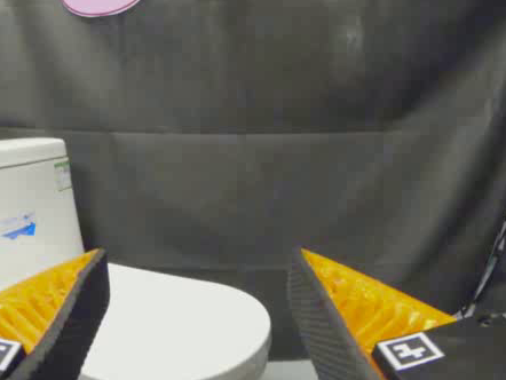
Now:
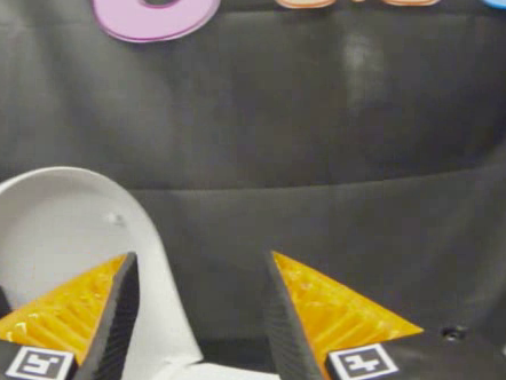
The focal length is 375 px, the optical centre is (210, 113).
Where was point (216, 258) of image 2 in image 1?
[145, 189]
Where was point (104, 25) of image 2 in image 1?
[66, 4]
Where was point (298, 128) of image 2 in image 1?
[208, 84]
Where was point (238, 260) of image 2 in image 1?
[165, 195]
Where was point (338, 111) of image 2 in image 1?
[241, 71]
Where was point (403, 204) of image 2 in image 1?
[302, 153]
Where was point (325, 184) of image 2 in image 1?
[231, 131]
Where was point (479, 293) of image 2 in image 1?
[393, 250]
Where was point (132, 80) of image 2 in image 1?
[84, 46]
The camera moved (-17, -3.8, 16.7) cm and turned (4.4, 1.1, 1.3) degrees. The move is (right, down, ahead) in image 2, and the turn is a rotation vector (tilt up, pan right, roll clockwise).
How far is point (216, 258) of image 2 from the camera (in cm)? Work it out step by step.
Same point in image 1: (145, 189)
Lens distortion: too large to triangulate
Estimated depth ≈ 63.3 cm
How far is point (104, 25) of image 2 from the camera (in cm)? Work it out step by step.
Same point in image 1: (66, 4)
Lens distortion: too large to triangulate
Estimated depth ≈ 66.7 cm
